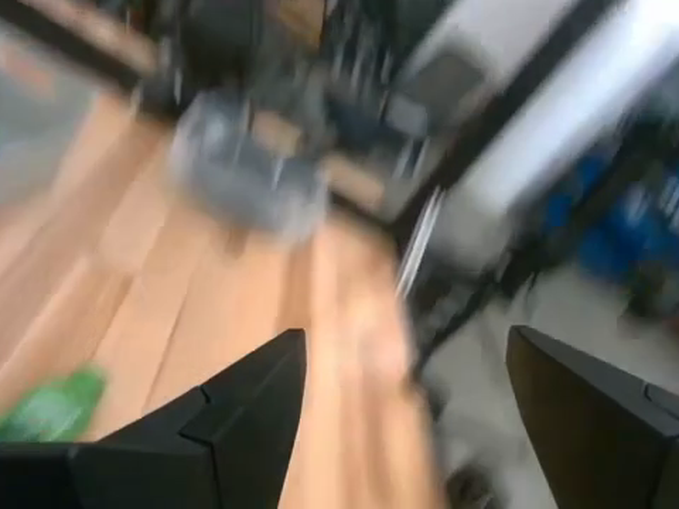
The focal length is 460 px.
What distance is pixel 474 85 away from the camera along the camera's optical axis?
92.88 inches

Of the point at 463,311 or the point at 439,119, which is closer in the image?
the point at 463,311

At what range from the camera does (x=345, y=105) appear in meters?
2.384

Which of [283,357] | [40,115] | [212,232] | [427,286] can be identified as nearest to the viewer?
[283,357]

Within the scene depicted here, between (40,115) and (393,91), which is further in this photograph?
(393,91)

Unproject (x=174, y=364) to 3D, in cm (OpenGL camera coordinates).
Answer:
(-12.9, -8.6, -36.9)

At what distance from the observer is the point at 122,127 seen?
0.560 meters

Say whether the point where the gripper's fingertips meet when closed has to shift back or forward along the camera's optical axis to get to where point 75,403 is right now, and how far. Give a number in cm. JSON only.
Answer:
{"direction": "forward", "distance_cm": 17.4}

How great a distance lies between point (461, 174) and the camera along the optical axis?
66.9 centimetres

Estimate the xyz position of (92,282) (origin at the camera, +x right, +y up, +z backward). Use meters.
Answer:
(-0.197, -0.022, -0.380)

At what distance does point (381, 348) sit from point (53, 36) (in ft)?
1.820

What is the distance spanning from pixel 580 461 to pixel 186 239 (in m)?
0.455

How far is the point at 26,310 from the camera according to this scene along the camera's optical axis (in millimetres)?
333

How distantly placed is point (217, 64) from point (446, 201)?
1.206 ft

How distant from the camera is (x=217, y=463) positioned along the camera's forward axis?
0.058 m

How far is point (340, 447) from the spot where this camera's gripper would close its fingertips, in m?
0.331

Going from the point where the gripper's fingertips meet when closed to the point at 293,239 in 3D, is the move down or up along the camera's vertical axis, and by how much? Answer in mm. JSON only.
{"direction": "up", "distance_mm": 38}

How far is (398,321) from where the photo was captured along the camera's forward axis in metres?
0.608

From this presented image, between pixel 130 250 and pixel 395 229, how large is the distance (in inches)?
16.71

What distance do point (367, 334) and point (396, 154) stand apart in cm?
185.3

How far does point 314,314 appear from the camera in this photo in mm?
517

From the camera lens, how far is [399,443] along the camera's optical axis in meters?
0.446

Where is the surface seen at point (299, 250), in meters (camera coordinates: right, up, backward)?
(-0.050, 0.004, -0.589)

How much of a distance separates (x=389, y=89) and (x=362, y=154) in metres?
0.614

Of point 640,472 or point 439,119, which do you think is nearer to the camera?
point 640,472

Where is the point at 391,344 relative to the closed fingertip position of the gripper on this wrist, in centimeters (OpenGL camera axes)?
(4.7, -9.0, -45.3)

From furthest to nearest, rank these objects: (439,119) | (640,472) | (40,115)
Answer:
1. (439,119)
2. (40,115)
3. (640,472)
